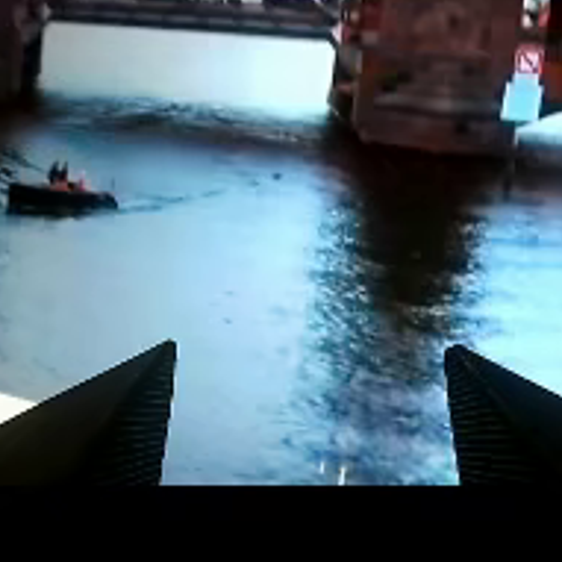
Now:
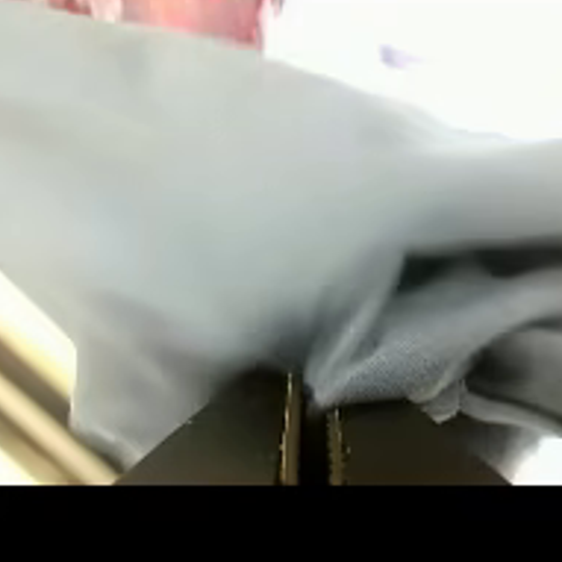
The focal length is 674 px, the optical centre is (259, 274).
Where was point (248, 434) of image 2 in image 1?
on the gripper
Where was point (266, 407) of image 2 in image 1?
on the gripper
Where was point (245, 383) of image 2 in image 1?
on the gripper
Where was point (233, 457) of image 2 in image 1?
on the gripper
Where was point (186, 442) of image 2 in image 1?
on the gripper
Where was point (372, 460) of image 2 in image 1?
on the gripper
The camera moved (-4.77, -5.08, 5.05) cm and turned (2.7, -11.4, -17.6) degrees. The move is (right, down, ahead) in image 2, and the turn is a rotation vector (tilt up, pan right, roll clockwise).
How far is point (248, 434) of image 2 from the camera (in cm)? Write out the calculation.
Match in image 1: it moves with the camera, so can't triangulate
Depth ≈ 11.2 cm
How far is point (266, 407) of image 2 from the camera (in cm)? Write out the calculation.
Match in image 1: it moves with the camera, so can't triangulate
Depth ≈ 12.4 cm
